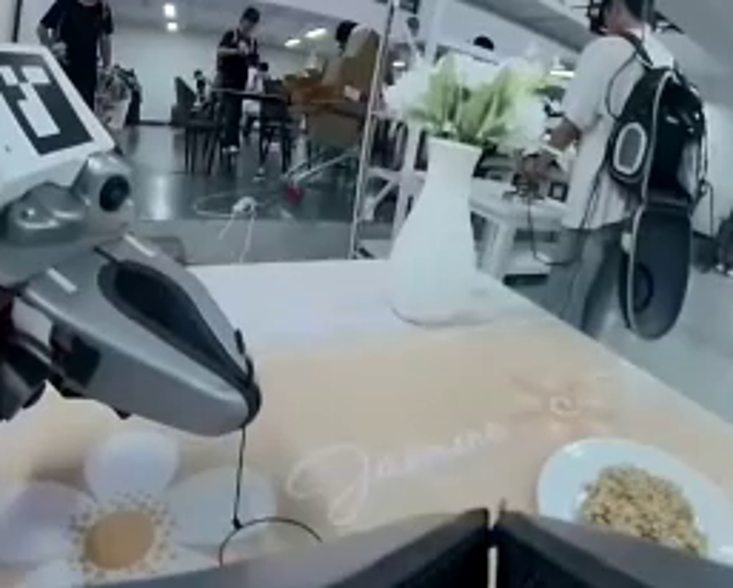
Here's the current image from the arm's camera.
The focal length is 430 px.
Operator: Check whether the distance from the camera to the surface at (494,352) is below 11 inches.
Robot: No.
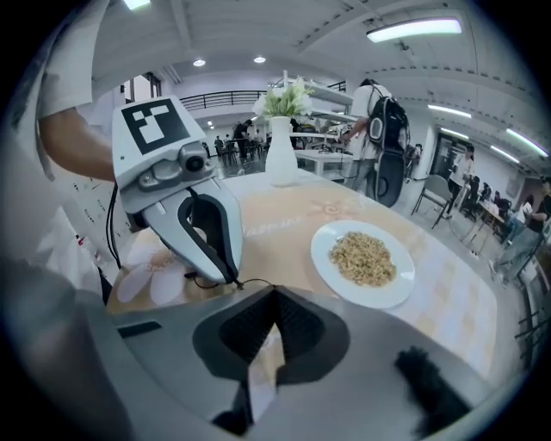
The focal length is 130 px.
Operator: Check whether the distance from the camera to the surface at (318,154) is below 30 inches.
Robot: No.
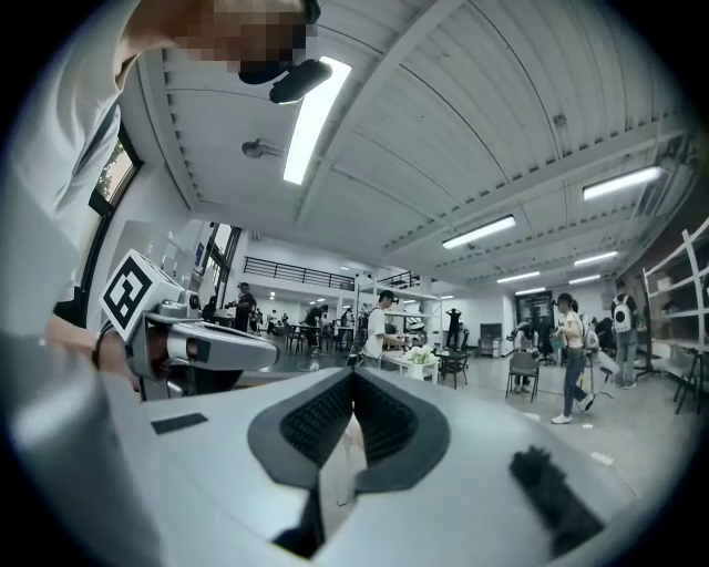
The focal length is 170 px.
Operator: Check whether the distance from the camera to the surface at (459,228) is below 200 inches.
Robot: Yes.
